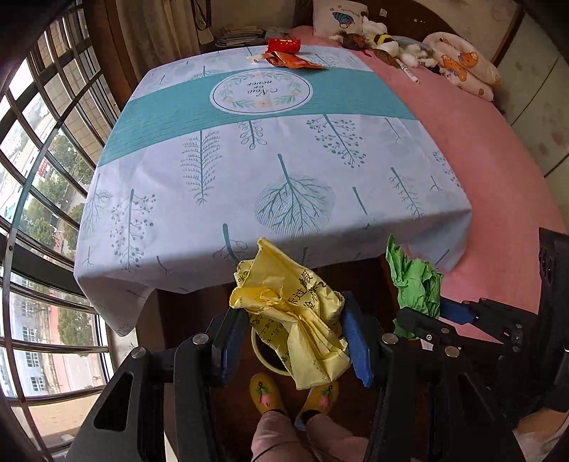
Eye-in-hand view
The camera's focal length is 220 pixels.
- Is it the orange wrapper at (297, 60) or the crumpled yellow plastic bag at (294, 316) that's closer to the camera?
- The crumpled yellow plastic bag sits closer.
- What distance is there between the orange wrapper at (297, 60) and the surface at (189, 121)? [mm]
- Approximately 291 millimetres.
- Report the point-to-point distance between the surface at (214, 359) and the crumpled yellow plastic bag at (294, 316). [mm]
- It comes to 41 millimetres.
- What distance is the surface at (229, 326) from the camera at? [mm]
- Roughly 83 millimetres from the viewpoint.
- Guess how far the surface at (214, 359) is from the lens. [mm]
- Its depth is about 68 millimetres.
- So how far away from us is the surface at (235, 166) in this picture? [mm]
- Around 275 millimetres.
